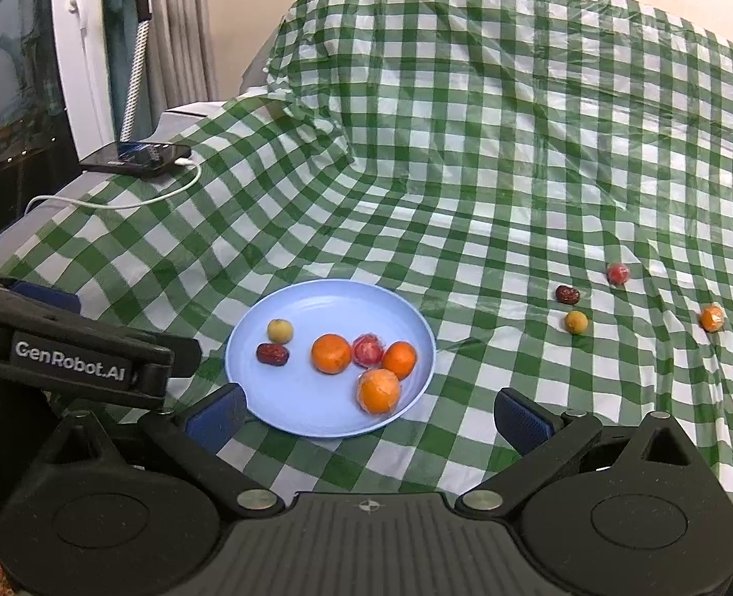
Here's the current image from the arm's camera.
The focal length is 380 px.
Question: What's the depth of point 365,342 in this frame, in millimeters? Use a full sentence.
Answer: Point 365,342 sits 355 millimetres from the camera.

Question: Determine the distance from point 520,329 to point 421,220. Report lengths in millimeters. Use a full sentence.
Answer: From point 520,329 to point 421,220 it is 252 millimetres.

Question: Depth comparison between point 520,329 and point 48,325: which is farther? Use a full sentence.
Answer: From the camera's viewpoint, the farther of point 520,329 and point 48,325 is point 520,329.

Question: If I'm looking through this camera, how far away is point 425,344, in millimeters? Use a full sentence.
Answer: Point 425,344 is at a depth of 368 millimetres.

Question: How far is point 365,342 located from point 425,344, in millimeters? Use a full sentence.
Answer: The segment joining point 365,342 and point 425,344 has a length of 59 millimetres.

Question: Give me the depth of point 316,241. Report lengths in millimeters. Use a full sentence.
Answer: Along the camera's viewing axis, point 316,241 is 534 millimetres out.

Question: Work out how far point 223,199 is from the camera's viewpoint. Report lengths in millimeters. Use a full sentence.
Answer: In this image, the depth of point 223,199 is roughly 458 millimetres.

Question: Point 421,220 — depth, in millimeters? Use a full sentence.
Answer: Point 421,220 lies at roughly 582 millimetres from the camera.

